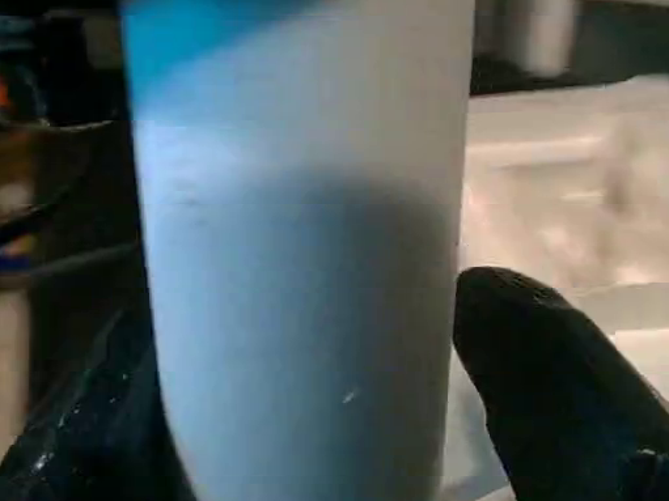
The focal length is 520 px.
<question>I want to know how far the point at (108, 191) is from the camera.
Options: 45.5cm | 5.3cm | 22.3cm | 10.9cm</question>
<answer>45.5cm</answer>
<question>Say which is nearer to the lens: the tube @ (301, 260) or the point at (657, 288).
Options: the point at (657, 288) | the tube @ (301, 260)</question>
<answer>the tube @ (301, 260)</answer>
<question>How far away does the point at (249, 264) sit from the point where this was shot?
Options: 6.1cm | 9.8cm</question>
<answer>6.1cm</answer>
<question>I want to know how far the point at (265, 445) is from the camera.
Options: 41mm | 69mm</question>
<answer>69mm</answer>
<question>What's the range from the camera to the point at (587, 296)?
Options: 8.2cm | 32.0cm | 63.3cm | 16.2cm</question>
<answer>32.0cm</answer>
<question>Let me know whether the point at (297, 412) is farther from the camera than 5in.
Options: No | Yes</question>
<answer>No</answer>
